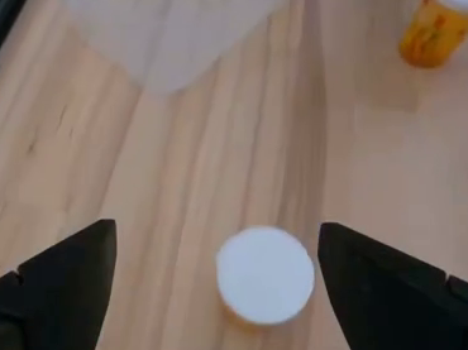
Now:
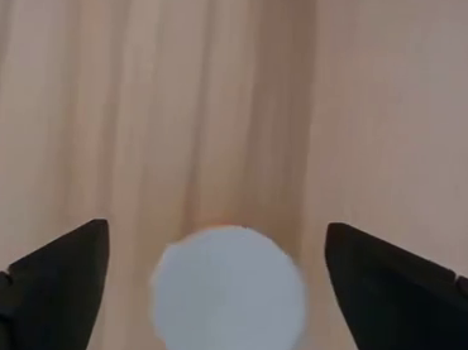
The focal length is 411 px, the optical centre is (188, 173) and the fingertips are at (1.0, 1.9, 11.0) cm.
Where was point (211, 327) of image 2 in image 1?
[255, 285]
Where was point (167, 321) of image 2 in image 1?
[227, 278]
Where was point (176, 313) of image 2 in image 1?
[233, 274]
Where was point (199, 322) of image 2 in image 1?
[247, 281]
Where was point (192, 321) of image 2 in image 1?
[243, 279]
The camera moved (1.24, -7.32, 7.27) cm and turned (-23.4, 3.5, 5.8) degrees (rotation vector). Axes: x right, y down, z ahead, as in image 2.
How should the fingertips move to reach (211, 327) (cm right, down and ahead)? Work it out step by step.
Same point in image 1: (255, 285)
Lens distortion: small
Corrected for the turn = (255, 285) rotated by (23.4, -3.5, -5.8) degrees = (230, 108)
Shift in y = 108 - 327 = -219 px
Pixels from centre = 108 - 173 = -65 px
Depth = (focal length * move down - pixels from centre * move ahead) / shift = (411 * (-7.32) - (-65) * 7.27) / (-219) = (-3008.52 - (-472.55)) / (-219) = -2535.97 / (-219) = 11.6 cm
Right of the camera = (x - centre x) * depth / focal length = (211 - 188) * 11.6 / 411 = 0.6 cm
Down from the camera = (y - centre y) * depth / focal length = (327 - 173) * 11.6 / 411 = 4.3 cm
Offset = (right, down, depth) - fingertips = (0.6, 4.3, 11.6) - (1.0, 1.9, 11.0) = (-0.4, 2.4, 0.6) cm
Between the fingers? no
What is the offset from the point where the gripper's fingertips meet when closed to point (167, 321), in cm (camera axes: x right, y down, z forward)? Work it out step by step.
Same point in image 1: (227, 278)
Lens distortion: small
Corrected for the turn = (227, 278) rotated by (23.4, -3.5, -5.8) degrees = (203, 104)
Shift in y = 104 - 321 = -217 px
Pixels from centre = 104 - 173 = -69 px
Depth = (focal length * move down - pixels from centre * move ahead) / shift = (411 * (-7.32) - (-69) * 7.27) / (-217) = (-3008.52 - (-501.63)) / (-217) = -2506.89 / (-217) = 11.6 cm
Right of the camera = (x - centre x) * depth / focal length = (167 - 188) * 11.6 / 411 = -0.6 cm
Down from the camera = (y - centre y) * depth / focal length = (321 - 173) * 11.6 / 411 = 4.2 cm
Offset = (right, down, depth) - fingertips = (-0.6, 4.2, 11.6) - (1.0, 1.9, 11.0) = (-1.6, 2.3, 0.6) cm
Between the fingers? no
